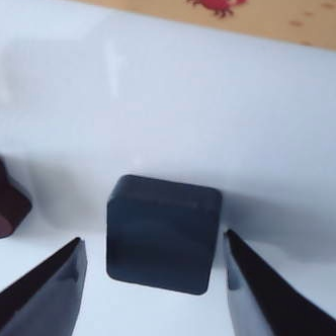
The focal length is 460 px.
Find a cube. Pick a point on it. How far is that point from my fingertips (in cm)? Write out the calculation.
Where the fingertips would meet: at (153, 247), depth ≈ 13.7 cm
Cube: at (162, 233), depth ≈ 13.3 cm
Forward = object depth - fingertip depth = 13.3 - 13.7 = -0.4 cm
Right of the fingertips ≈ 0.3 cm
Down from the fingertips ≈ -0.5 cm
Distance = √(forward² + right² + down²) = √((-0.4)² + 0.3² + (-0.5)²) = 0.7 cm
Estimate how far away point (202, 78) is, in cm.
11.8
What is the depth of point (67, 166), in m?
0.14
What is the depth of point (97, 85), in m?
0.12
